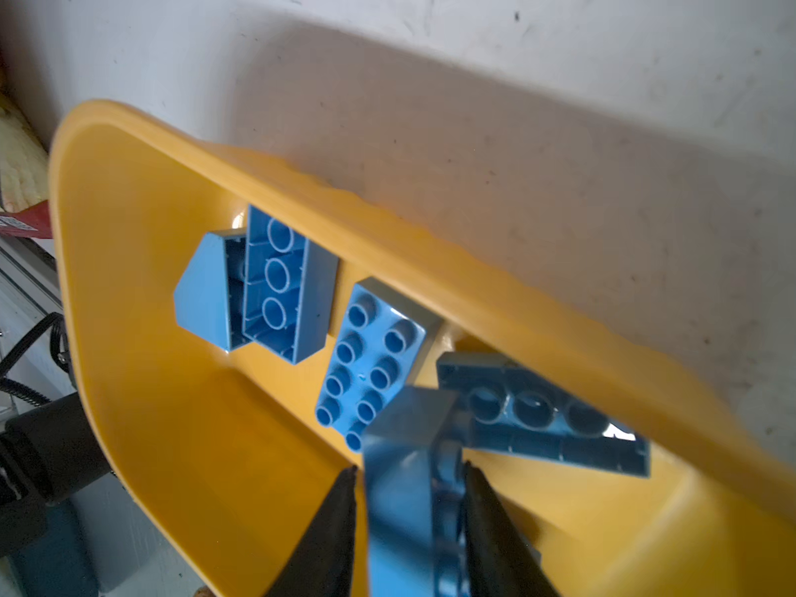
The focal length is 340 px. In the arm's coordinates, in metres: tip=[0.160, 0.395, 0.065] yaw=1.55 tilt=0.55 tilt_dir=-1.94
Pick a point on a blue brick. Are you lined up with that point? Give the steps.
Blue brick: at (400, 516)
Where the gripper would land: (406, 484)
Error right in the image ≈ 0.004 m
Error up in the image ≈ 0.001 m
Image right, in the arm's axes = (cos(yaw), sin(yaw)) = (cos(1.55), sin(1.55)) = (0.021, 1.000)
Image up, in the arm's axes = (-sin(yaw), cos(yaw)) = (-1.000, 0.021)
Move = error right · image right + error up · image up = 0.004 · (0.021, 1.000) + 0.001 · (-1.000, 0.021) = (-0.001, 0.004) m
New position = tip + move = (0.160, 0.395) + (-0.001, 0.004) = (0.159, 0.399) m
Distance to move = √((-0.001)² + 0.004²) = 0.004 m
Lined up (within 0.02 m)? 0.004 < 0.02, so yes
